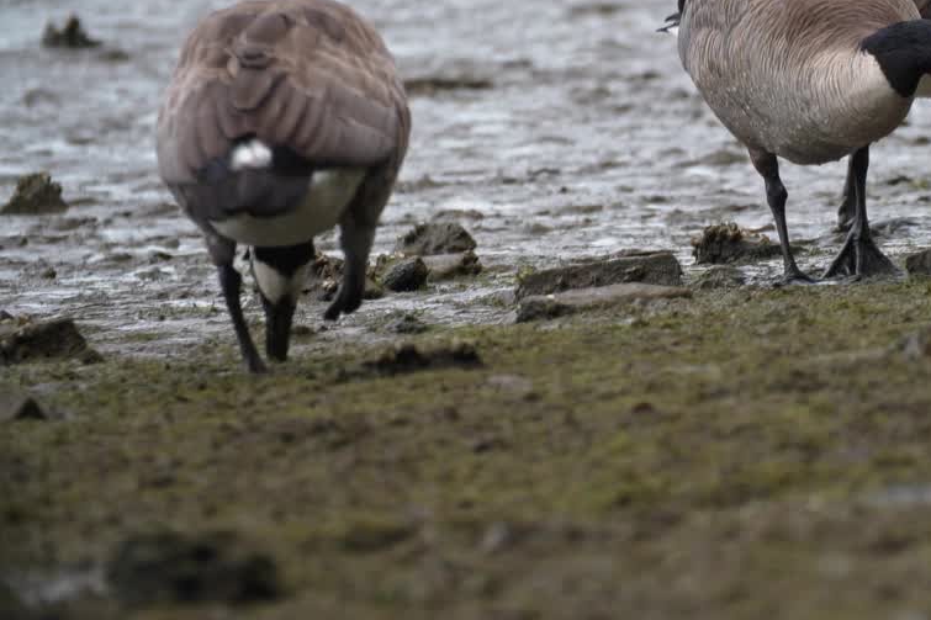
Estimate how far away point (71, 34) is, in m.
25.016
